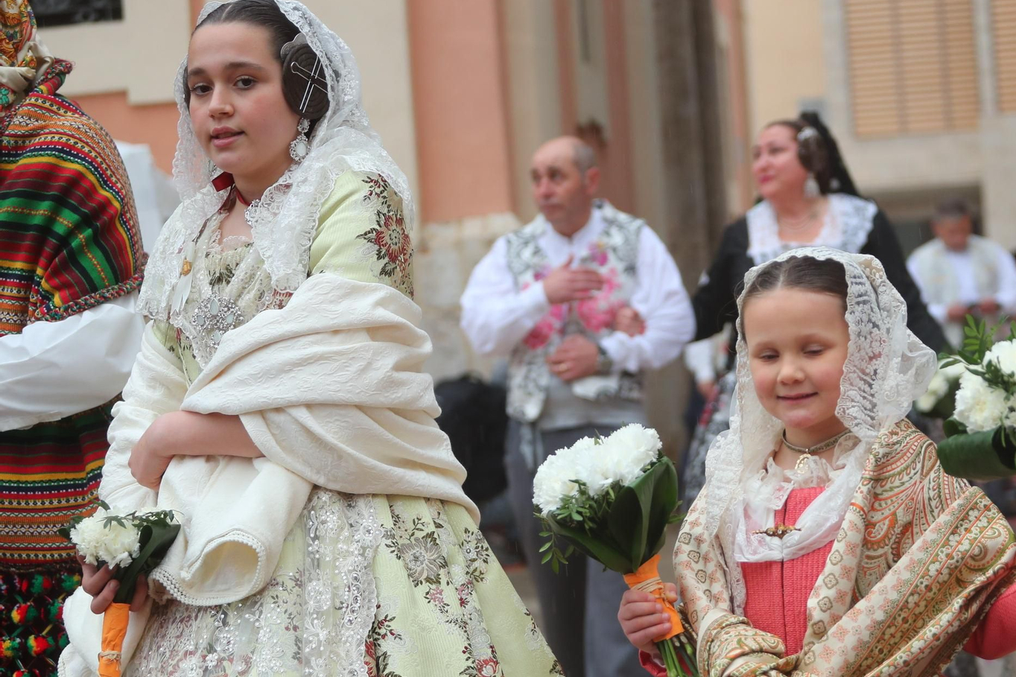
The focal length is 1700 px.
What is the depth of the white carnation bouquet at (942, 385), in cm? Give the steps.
Edges: (963, 362), (925, 415)
True span ≈ 16.2 cm
Apparent span = √((963 − 925)² + (415 − 362)²) = 65 px
Distance = focal length × true span ÷ apparent span = 1700 × 16.2 ÷ 65 = 423.7 cm
